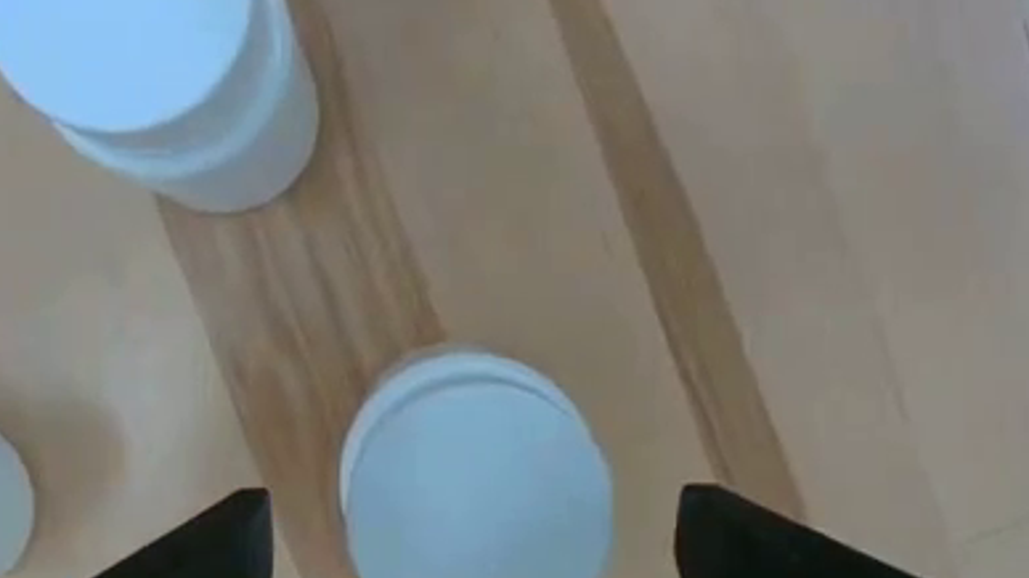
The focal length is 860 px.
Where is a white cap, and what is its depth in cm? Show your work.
Position in the image: (473, 465)
Opposite edges: (343, 498), (611, 498)
Apparent size = 611 − 343 = 268 px
Physical size ≈ 3.5 cm
Distance from the camera = focal length × physical size ÷ apparent size = 860 × 3.5 ÷ 268 = 11.2 cm
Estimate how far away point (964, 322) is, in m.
0.180
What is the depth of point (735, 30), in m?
0.175
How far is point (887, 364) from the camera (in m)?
0.181
